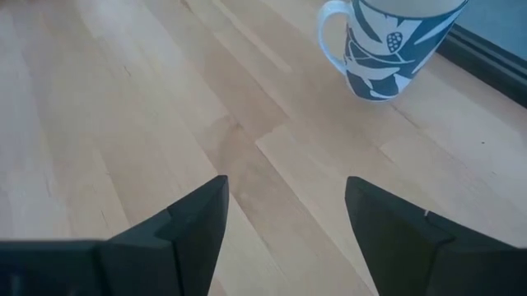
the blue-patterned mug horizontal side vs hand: Right.
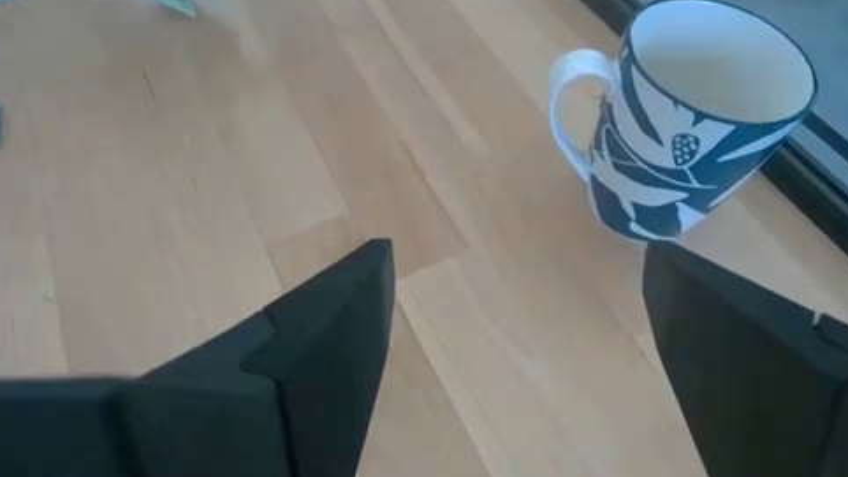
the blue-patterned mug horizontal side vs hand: Right.
